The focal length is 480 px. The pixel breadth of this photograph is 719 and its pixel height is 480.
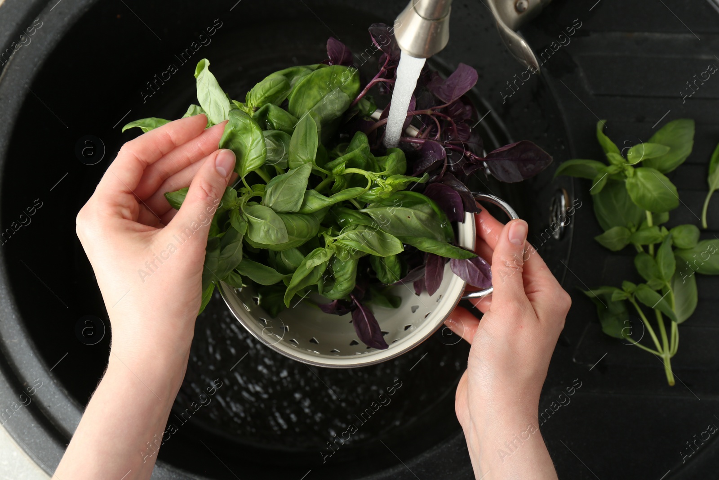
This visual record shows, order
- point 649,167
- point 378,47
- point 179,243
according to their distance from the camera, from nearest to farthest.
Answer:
point 179,243, point 378,47, point 649,167

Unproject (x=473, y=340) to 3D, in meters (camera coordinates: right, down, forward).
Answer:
(0.12, 0.11, 0.50)

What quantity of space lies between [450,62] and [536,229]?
10.5 inches

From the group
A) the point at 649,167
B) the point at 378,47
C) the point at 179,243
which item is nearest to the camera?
the point at 179,243

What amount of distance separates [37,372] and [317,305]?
343 millimetres

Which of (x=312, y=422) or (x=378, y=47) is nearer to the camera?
(x=378, y=47)

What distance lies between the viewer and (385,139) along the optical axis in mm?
466

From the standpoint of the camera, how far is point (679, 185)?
658 millimetres

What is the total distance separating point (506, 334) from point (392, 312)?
0.45 ft

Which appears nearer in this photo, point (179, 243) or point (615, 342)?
point (179, 243)

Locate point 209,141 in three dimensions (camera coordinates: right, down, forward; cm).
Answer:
(-15, -10, 46)

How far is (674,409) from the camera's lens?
643mm

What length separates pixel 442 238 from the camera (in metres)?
0.43

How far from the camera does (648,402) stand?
0.64m

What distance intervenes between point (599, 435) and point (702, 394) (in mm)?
157

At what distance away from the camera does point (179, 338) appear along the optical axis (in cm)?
44

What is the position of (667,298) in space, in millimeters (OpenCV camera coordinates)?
(406, 77, 628)

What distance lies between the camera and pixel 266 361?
2.14 feet

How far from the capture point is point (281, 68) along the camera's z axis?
2.28ft

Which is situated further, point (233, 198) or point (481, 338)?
point (481, 338)

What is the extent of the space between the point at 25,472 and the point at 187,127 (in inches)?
22.9

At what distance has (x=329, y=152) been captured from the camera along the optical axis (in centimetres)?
47

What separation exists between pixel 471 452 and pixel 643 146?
1.40 feet
